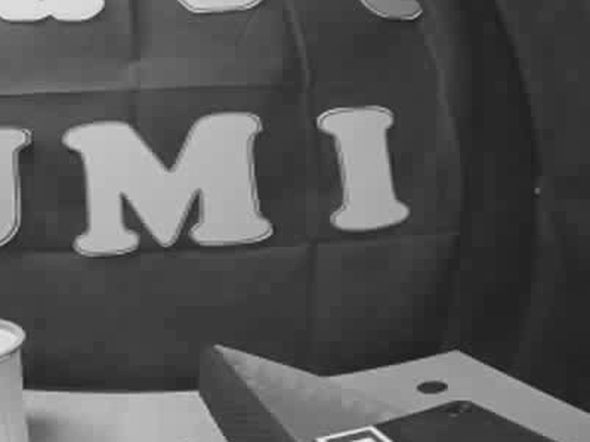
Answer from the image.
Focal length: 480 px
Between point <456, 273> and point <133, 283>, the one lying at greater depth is point <456, 273>.
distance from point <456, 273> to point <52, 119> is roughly 31.3 inches
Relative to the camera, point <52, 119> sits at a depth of 23.9 inches.
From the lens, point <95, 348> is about 25.1 inches away.
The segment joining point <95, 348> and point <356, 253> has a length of 17.6 inches.
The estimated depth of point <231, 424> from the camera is 5.1 inches.
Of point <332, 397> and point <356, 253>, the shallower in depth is point <332, 397>.
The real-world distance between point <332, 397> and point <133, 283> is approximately 22.9 inches.
